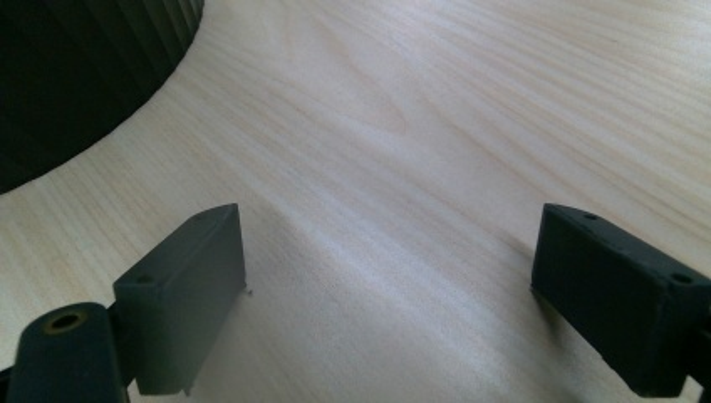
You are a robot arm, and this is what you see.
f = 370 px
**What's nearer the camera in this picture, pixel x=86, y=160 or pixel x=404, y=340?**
pixel x=404, y=340

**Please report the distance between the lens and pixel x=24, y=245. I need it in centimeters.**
roughly 10.8 centimetres

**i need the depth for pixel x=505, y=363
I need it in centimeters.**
roughly 9.2 centimetres

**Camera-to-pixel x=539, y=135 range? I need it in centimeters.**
roughly 12.7 centimetres

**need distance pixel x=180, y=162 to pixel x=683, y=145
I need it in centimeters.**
roughly 17.2 centimetres

